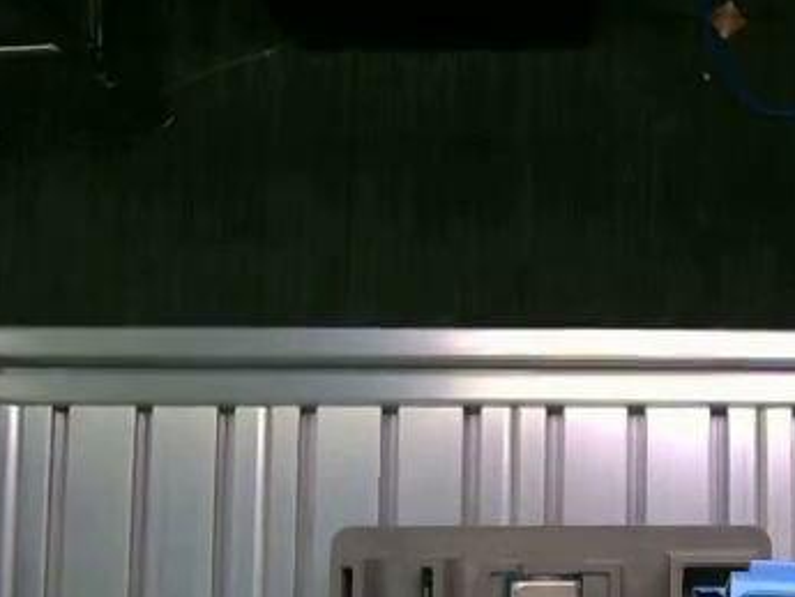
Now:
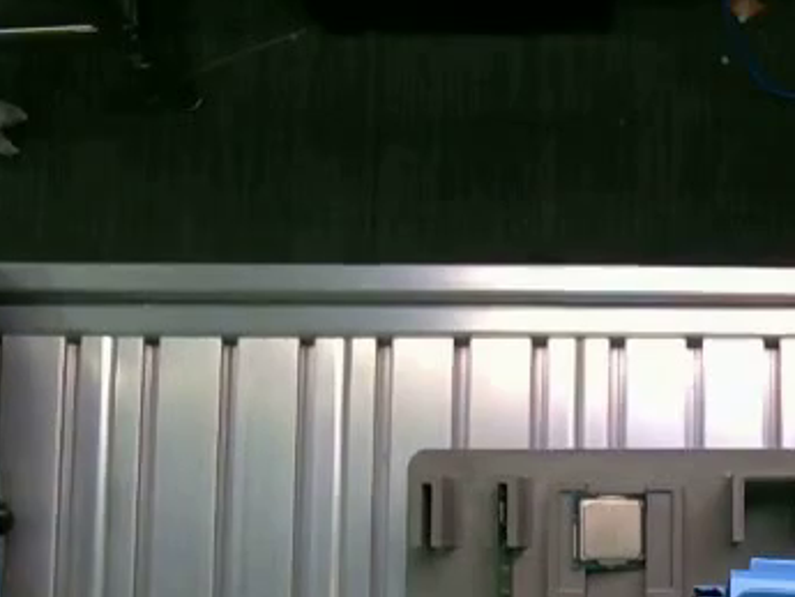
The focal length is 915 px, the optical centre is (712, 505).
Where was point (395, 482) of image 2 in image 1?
[318, 562]
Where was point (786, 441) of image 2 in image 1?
[733, 517]
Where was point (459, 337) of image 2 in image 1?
[387, 405]
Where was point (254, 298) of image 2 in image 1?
[174, 363]
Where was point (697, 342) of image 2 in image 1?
[639, 410]
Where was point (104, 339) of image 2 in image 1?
[11, 408]
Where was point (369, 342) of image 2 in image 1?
[292, 410]
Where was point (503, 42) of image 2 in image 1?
[480, 60]
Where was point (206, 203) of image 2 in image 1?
[177, 225]
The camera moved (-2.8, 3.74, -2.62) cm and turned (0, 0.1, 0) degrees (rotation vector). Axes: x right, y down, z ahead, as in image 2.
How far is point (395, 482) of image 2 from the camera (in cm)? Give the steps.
Match in image 1: (318, 562)
Lens distortion: small
Without the rotation = (318, 562) rotated by (0, -0.1, 0) degrees = (316, 562)
Parallax in y = 562 − 482 = 80 px
Pixels from centre = 562 − 505 = 57 px
Depth = (focal length × move down − pixels from centre × move ahead) / parallax = (915 × 3.74 − 57 × (-2.62)) / 80 = (3422.1 − (-149.34)) / 80 = 3571.44 / 80 = 44.6 cm
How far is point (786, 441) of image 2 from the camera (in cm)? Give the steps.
Match in image 1: (733, 517)
Lens distortion: small
Without the rotation = (733, 517) rotated by (0, -0.1, 0) degrees = (731, 517)
Parallax in y = 517 − 441 = 76 px
Pixels from centre = 517 − 505 = 12 px
Depth = (focal length × move down − pixels from centre × move ahead) / parallax = (915 × 3.74 − 12 × (-2.62)) / 76 = (3422.1 − (-31.44)) / 76 = 3453.54 / 76 = 45.4 cm
